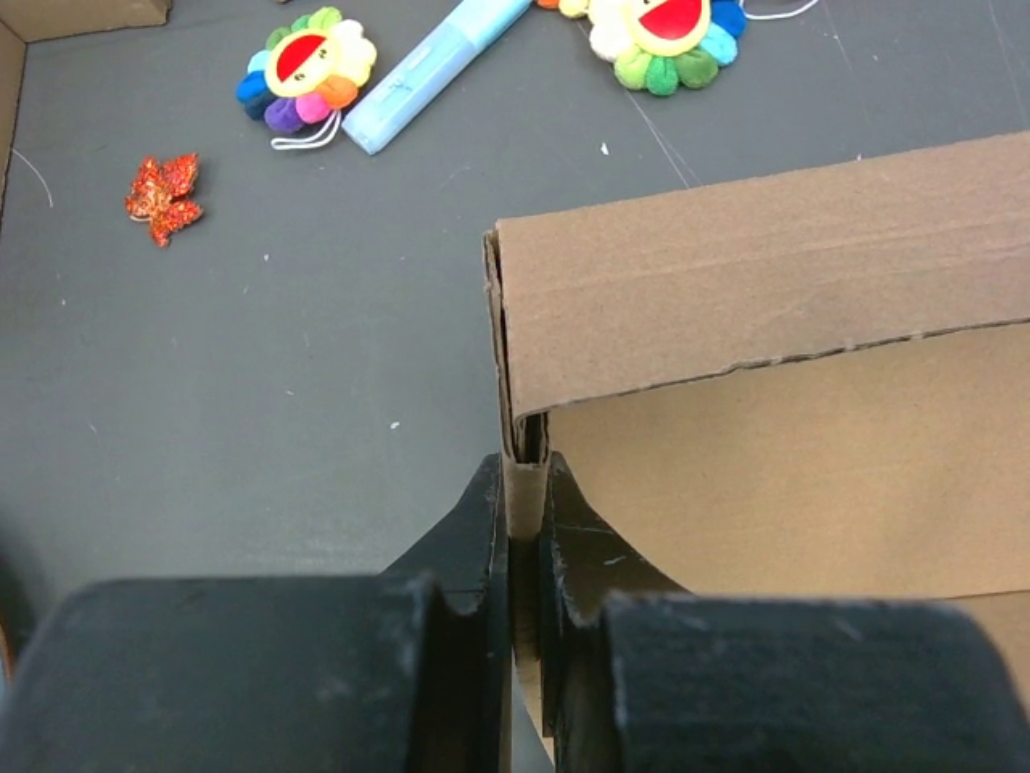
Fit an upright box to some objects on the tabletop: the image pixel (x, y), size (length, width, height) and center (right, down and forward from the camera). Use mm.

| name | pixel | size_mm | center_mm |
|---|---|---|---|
| rainbow flower plush keychain | [306, 73] | [68, 66, 20] | [-101, -151, 310] |

